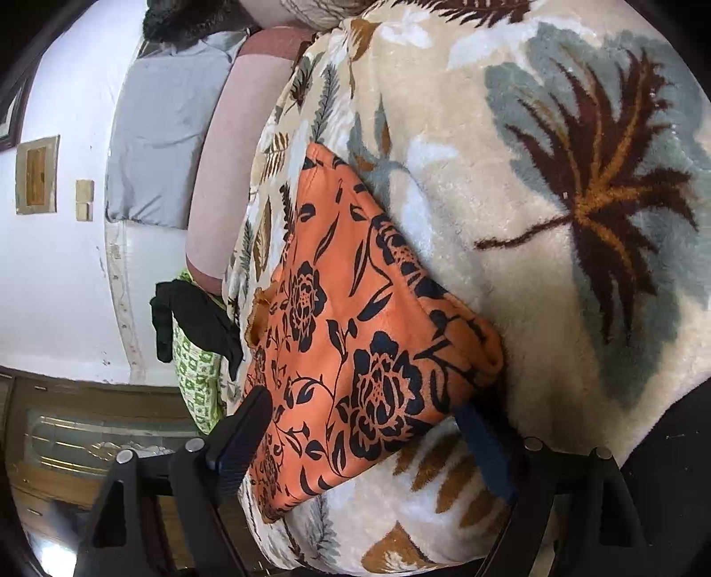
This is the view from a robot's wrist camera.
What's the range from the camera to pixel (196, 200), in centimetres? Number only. 61.8
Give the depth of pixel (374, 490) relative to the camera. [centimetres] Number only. 15.8
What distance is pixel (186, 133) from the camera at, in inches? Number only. 20.1
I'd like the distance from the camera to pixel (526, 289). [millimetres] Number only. 84
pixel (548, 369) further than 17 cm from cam No.
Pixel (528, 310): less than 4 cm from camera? No.
